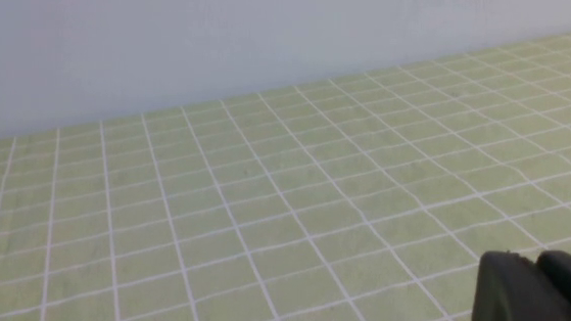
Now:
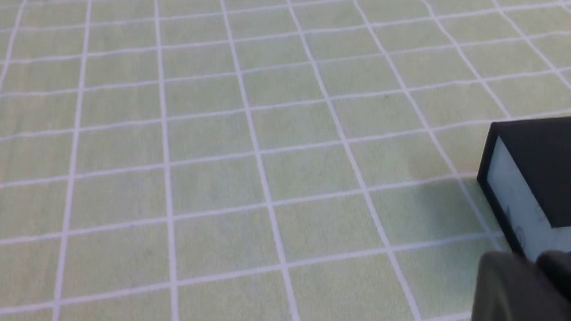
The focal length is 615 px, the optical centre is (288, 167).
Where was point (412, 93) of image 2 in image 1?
[355, 302]
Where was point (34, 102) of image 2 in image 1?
out of view
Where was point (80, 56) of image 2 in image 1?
[39, 307]
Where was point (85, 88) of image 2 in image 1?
out of view
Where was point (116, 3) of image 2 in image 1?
[74, 247]
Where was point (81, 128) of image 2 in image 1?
out of view
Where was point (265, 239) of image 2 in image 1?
out of view
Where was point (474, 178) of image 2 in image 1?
out of view
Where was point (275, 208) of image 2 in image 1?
out of view
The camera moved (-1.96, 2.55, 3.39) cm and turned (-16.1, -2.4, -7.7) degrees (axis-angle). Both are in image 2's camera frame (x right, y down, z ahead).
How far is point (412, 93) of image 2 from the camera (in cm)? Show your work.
In image 1: (355, 302)
Lens distortion: small
With the camera's turn undone = (355, 302) rotated by (16.1, 2.4, 7.7) degrees = (373, 137)
Shift in y = 137 − 93 = 44 px
Pixels from centre = 137 − 167 = -30 px
Depth = (focal length × move down − pixels from centre × move ahead) / shift = (615 × 2.55 − (-30) × 3.39) / 44 = (1568.25 − (-101.7)) / 44 = 1669.95 / 44 = 38.0 cm
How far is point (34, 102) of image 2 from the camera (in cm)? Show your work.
In image 1: out of view, so can't triangulate
Estimated depth ≈ 39.0 cm
